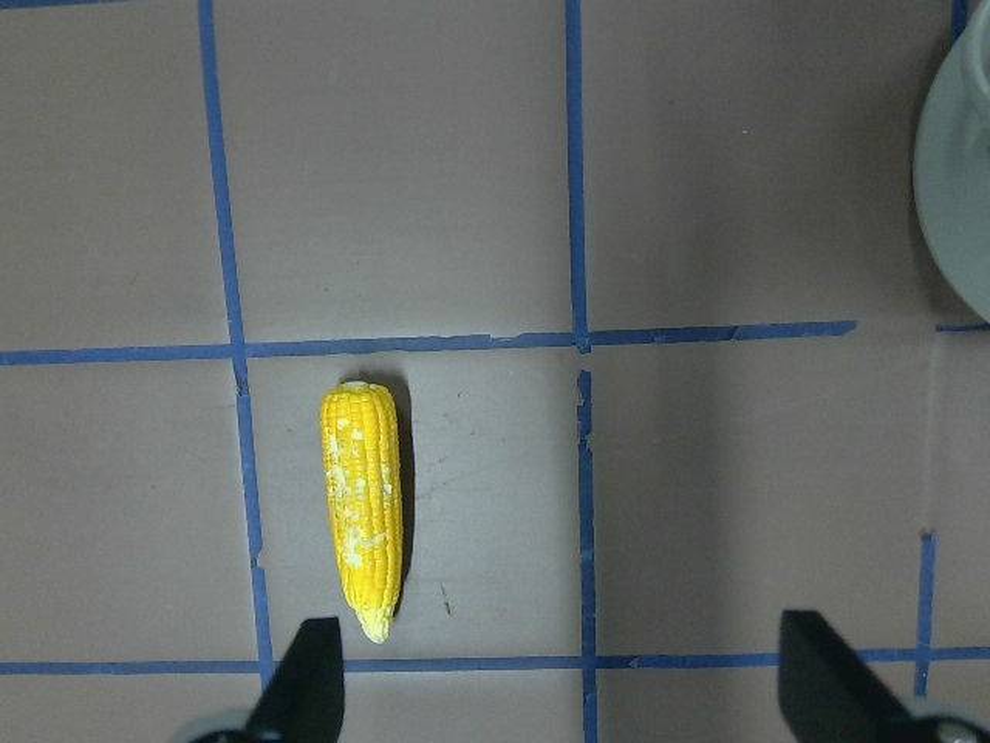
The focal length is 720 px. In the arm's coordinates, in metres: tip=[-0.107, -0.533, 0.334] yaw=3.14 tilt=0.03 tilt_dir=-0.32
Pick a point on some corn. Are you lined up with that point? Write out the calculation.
Corn: pixel (359, 410)
Where the gripper would land: (535, 407)
Error right in the picture ≈ -0.111 m
Error up in the picture ≈ 0.007 m
Picture right, in the arm's axes = (cos(yaw), sin(yaw)) = (cos(3.14), sin(3.14)) = (-1.000, 0.002)
Picture up, in the arm's axes = (-sin(yaw), cos(yaw)) = (-0.002, -1.000)
Move = error right × picture right + error up × picture up = -0.111 × (-1.000, 0.002) + 0.007 × (-0.002, -1.000) = (0.111, -0.007) m
Goal = tip + move = (-0.107, -0.533) + (0.111, -0.007) = (0.004, -0.540) m
Distance to move = √(0.111² + (-0.007)²) = 0.111 m
Lined up (within 0.02 m)? 0.111 ≥ 0.02, so no
